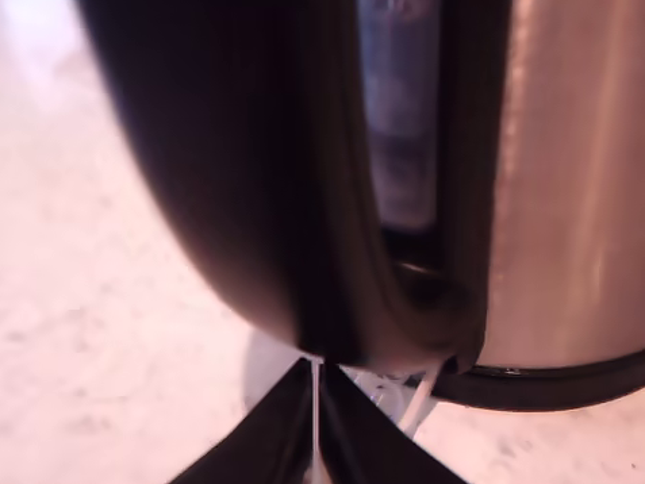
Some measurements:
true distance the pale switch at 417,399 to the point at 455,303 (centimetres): 6.7
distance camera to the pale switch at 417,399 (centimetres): 21.0
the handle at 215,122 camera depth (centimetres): 7.7
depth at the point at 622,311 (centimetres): 17.6
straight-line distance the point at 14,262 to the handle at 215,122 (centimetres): 26.4
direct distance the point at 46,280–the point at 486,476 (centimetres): 21.1
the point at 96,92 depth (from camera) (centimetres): 46.4
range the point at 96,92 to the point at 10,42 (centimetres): 19.4
